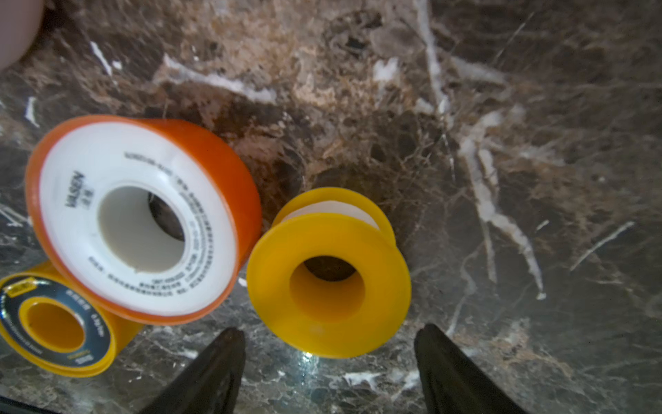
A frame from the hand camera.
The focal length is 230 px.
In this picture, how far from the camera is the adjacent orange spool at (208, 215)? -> roughly 7.7 cm
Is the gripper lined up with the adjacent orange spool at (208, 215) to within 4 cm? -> no
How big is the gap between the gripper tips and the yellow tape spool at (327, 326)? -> roughly 1.1 cm
